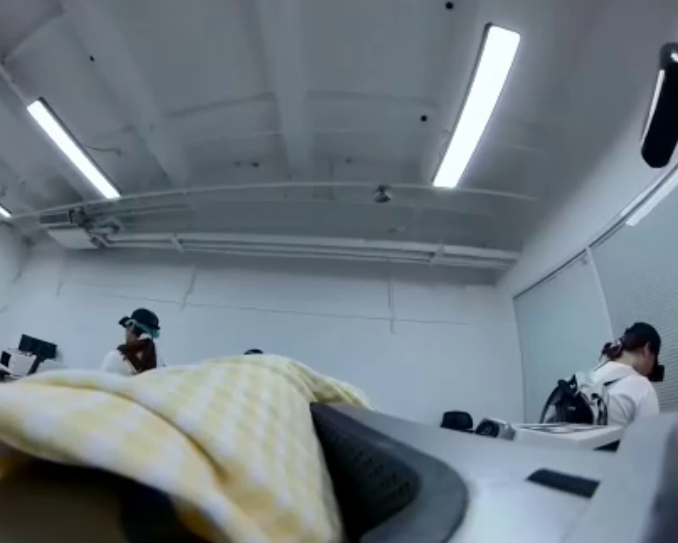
less depth (pixel (241, 237) vs pixel (439, 224)):
Pixel (241, 237)
viewer distance to pixel (312, 315):
273 cm
range pixel (476, 239) to pixel (303, 249):
211 cm
distance camera to pixel (54, 190):
219 cm
estimated 3D distance, pixel (54, 190) to pixel (312, 315):
418 cm
depth at pixel (303, 249):
258 cm
camera depth of pixel (476, 239):
304 cm
